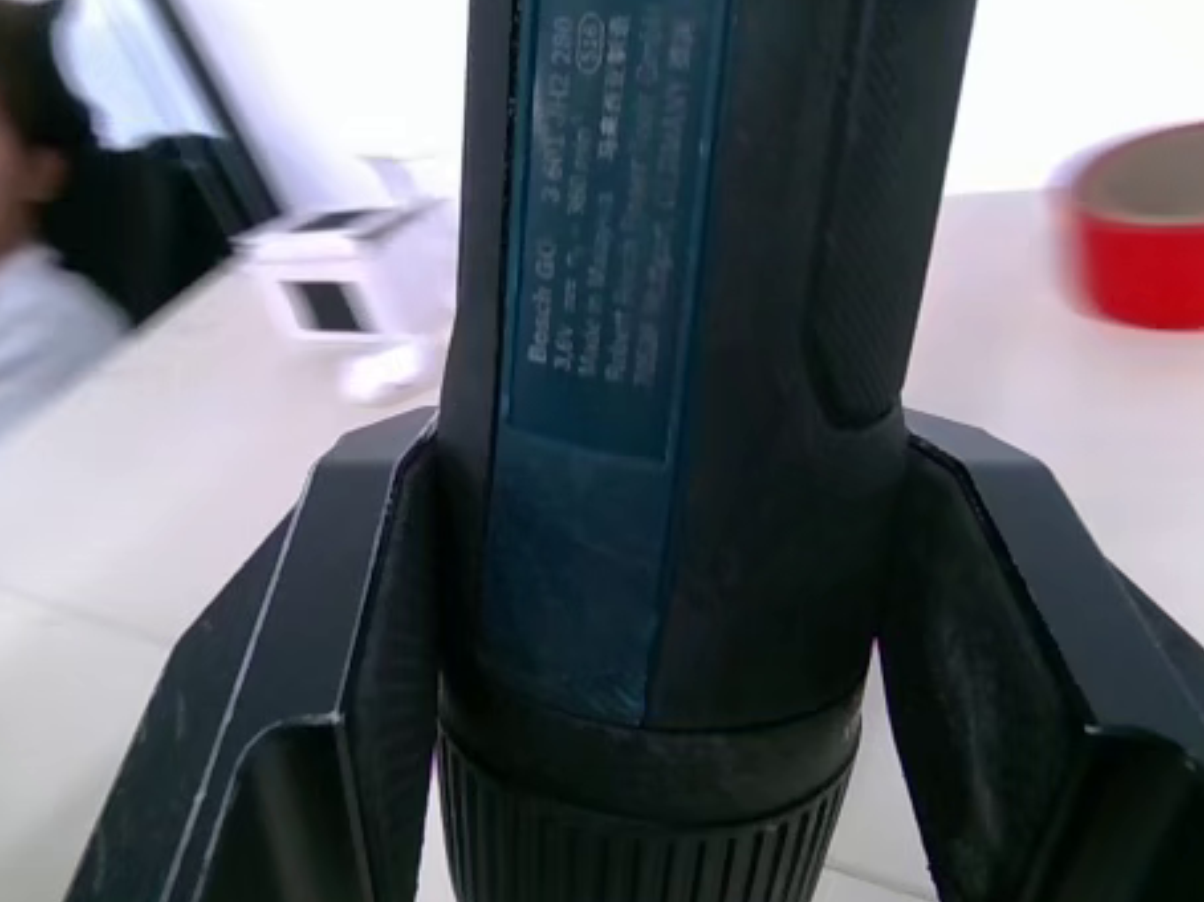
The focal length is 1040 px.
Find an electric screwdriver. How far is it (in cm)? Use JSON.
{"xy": [717, 67], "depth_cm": 6.2}
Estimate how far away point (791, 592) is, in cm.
7.4
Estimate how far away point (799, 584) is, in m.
0.074
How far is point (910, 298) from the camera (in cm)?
7.0
